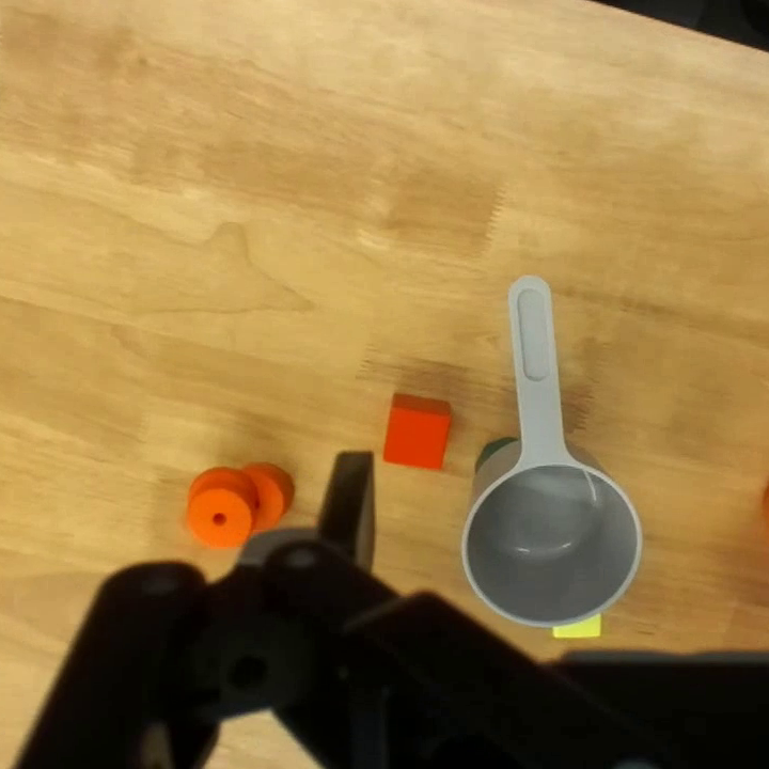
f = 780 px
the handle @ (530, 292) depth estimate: 13.5 inches.
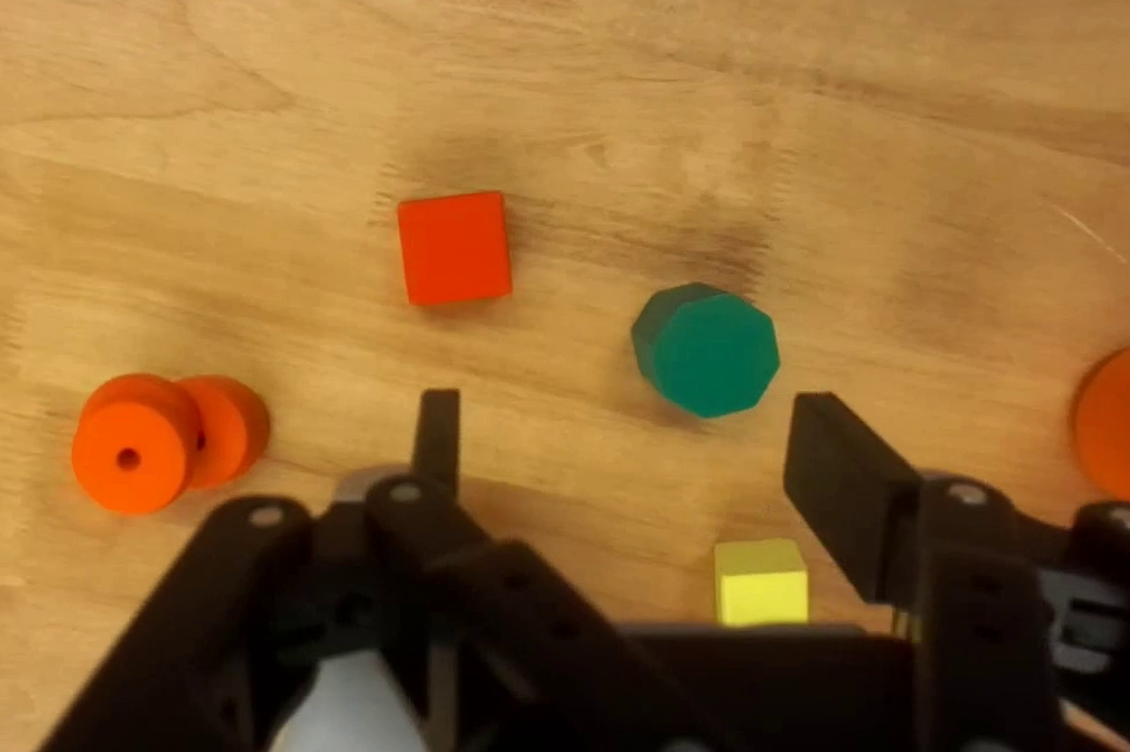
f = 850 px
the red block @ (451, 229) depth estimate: 10.3 inches.
